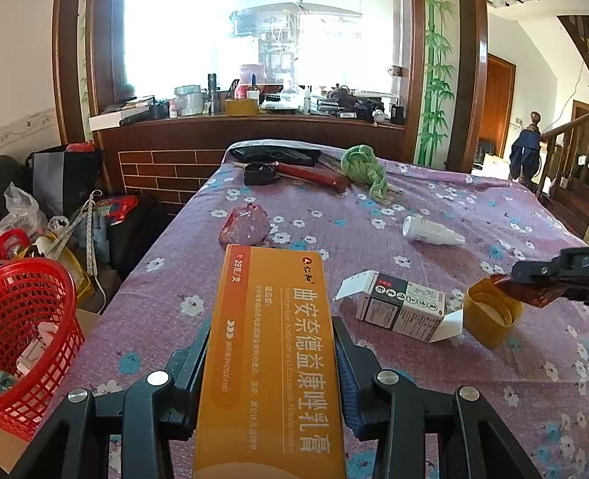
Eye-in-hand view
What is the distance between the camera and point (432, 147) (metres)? About 1.002 m from the camera.
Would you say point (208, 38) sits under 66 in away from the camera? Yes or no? yes
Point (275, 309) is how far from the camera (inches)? Around 4.1 in.
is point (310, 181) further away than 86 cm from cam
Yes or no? no
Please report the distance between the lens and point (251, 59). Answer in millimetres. I'd say 895 mm.
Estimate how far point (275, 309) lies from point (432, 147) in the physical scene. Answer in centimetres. About 113.7 cm, straight-line.
